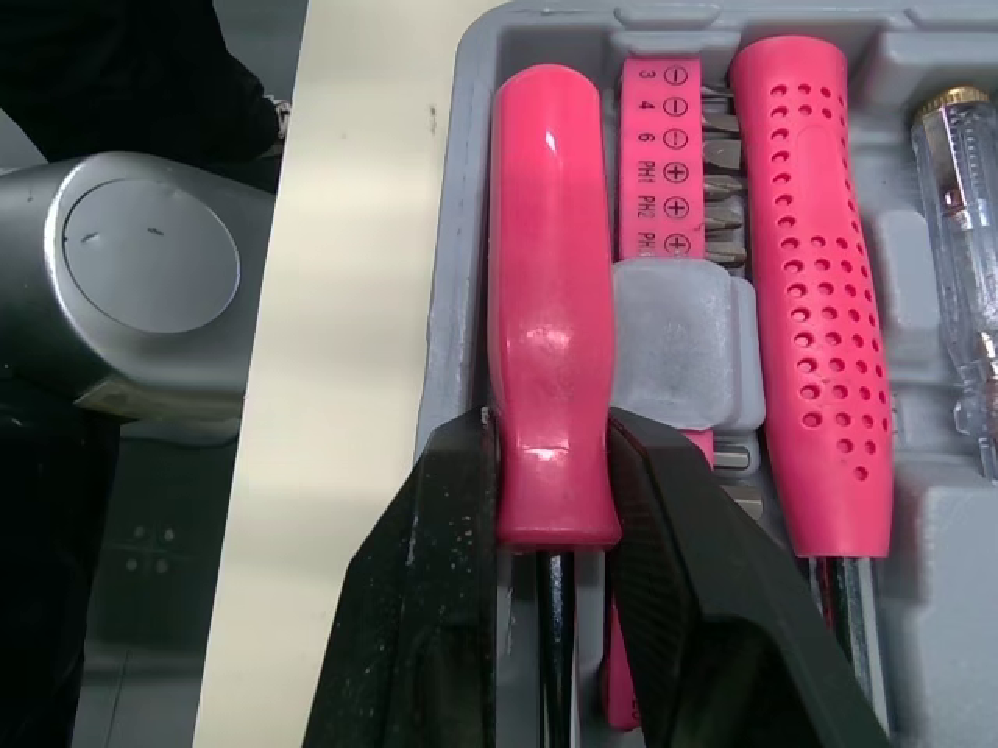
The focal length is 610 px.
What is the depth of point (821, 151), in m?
0.11
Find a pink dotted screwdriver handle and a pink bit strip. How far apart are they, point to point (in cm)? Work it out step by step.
Pink dotted screwdriver handle: pixel (810, 281), depth ≈ 10.7 cm
Pink bit strip: pixel (675, 155), depth ≈ 11.6 cm
Difference in the image plane ≈ 3.3 cm
Depth difference = 11.6 - 10.7 = 0.9 cm
Total distance = √(difference in the image plane² + depth difference²) = √(3.3² + 0.9²) = 3.4 cm
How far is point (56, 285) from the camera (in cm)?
18.3
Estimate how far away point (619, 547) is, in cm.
8.3
